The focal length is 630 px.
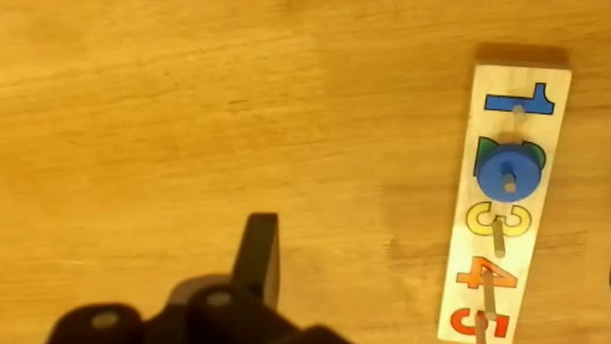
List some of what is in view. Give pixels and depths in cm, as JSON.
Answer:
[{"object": "blue disc", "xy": [496, 180], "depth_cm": 38.0}, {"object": "table", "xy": [90, 139], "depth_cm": 44.1}, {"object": "wooden rack", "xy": [534, 214], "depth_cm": 39.8}]

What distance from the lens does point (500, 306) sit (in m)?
0.438

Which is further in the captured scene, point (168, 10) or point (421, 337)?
point (421, 337)

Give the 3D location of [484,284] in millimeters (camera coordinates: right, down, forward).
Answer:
(124, 78, 427)

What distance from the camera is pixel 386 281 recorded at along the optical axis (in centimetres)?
45.6

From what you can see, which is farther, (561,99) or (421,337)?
(421,337)

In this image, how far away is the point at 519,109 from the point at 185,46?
206 mm

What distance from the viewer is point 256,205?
0.444 meters

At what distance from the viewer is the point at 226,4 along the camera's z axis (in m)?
0.373

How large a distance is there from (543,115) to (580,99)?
0.023 meters

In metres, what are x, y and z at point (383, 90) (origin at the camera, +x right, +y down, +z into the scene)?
(0.048, -0.050, 0.382)

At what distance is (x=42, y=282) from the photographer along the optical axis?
524 millimetres

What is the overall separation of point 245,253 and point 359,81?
26.1cm

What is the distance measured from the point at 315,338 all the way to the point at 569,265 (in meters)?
0.373

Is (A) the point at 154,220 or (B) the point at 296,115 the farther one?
(A) the point at 154,220

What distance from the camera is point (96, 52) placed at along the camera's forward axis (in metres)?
0.406

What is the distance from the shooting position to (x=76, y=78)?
0.418m

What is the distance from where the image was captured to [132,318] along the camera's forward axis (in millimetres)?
110
